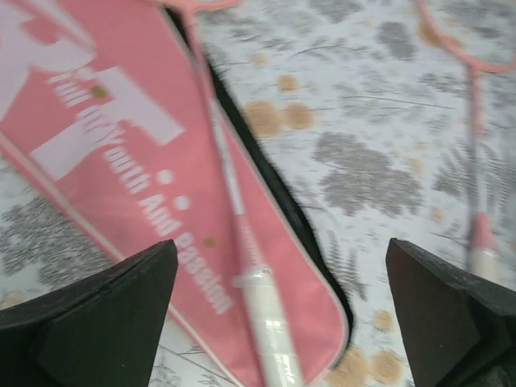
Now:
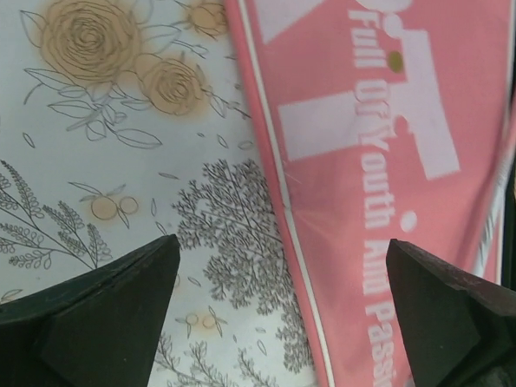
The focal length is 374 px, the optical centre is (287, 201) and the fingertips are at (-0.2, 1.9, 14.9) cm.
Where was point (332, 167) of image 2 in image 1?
[86, 169]
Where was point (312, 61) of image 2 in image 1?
[38, 117]
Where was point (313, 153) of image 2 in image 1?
[71, 168]
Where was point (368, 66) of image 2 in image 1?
[79, 102]
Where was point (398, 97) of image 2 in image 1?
[113, 110]
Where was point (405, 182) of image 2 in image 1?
[146, 154]
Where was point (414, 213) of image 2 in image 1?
[165, 170]
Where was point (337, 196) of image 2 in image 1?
[99, 184]
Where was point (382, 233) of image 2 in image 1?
[149, 192]
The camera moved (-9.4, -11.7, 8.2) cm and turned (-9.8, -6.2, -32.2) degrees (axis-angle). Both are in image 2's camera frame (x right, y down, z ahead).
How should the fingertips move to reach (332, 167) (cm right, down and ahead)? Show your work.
Match in image 1: (86, 169)
Lens distortion: small
Corrected for the turn = (86, 169) rotated by (9.8, 6.2, 32.2) degrees = (190, 16)
Shift in y = 16 − 167 = -151 px
Pixels from centre = 16 − 201 = -185 px
Depth = (focal length × move down − pixels from centre × move ahead) / shift = (374 × (-11.7) − (-185) × 8.2) / (-151) = (-4375.8 − (-1517)) / (-151) = -2858.8 / (-151) = 18.9 cm
Right of the camera = (x − centre x) × depth / focal length = (332 − 287) × 18.9 / 374 = 2.3 cm
Down from the camera = (y − centre y) × depth / focal length = (167 − 201) × 18.9 / 374 = -1.7 cm
From the fingertips = (right, down, depth) − fingertips = (2.3, -1.7, 18.9) − (-0.2, 1.9, 14.9) = (2.5, -3.6, 4.0) cm
Between the fingers? no
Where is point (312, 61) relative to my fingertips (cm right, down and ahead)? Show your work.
Match in image 1: (38, 117)
Lens distortion: small
Corrected for the turn = (38, 117) rotated by (9.8, 6.2, 32.2) degrees = (174, -59)
Shift in x = 174 − 312 = -138 px
Pixels from centre = 174 − 287 = -113 px
Depth = (focal length × move right − pixels from centre × move ahead) / shift = (374 × (-9.4) − (-113) × 8.2) / (-138) = (-3515.6 − (-926.6)) / (-138) = -2589 / (-138) = 18.8 cm
Right of the camera = (x − centre x) × depth / focal length = (312 − 287) × 18.8 / 374 = 1.3 cm
Down from the camera = (y − centre y) × depth / focal length = (61 − 201) × 18.8 / 374 = -7.0 cm
From the fingertips = (right, down, depth) − fingertips = (1.3, -7.0, 18.8) − (-0.2, 1.9, 14.9) = (1.5, -8.9, 3.9) cm
Between the fingers? no
